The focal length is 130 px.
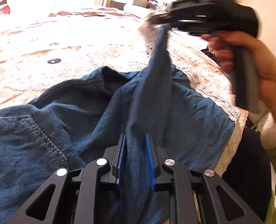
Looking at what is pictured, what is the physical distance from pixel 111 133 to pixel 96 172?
5.9 centimetres

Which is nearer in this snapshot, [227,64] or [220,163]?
[227,64]

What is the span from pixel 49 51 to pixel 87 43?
10.7 cm

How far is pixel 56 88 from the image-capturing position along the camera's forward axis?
4.89 inches

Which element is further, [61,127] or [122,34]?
[122,34]

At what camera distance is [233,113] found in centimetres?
23.1

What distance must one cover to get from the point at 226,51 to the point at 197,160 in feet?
0.471

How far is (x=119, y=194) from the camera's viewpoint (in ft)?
0.290

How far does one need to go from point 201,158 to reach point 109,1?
3.139m

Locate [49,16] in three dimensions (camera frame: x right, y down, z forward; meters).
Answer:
(-0.542, -0.584, 0.490)

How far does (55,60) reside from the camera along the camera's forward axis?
21.3cm

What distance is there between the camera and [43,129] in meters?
0.085

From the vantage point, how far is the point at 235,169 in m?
0.212

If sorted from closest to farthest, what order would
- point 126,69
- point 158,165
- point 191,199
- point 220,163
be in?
point 191,199 → point 158,165 → point 220,163 → point 126,69

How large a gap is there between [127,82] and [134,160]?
100 millimetres

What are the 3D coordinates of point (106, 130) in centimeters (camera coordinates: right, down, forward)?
(-3.0, 1.7, 12.0)

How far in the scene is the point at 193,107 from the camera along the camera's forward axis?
205mm

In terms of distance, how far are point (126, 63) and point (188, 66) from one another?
8.84 inches

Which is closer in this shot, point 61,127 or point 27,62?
point 61,127

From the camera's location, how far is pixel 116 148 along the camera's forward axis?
0.092 metres

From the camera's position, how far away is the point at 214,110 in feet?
0.701

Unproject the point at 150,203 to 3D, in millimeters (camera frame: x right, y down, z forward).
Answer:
(11, 79, 90)

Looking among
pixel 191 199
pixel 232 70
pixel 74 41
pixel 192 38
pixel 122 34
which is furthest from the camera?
pixel 192 38
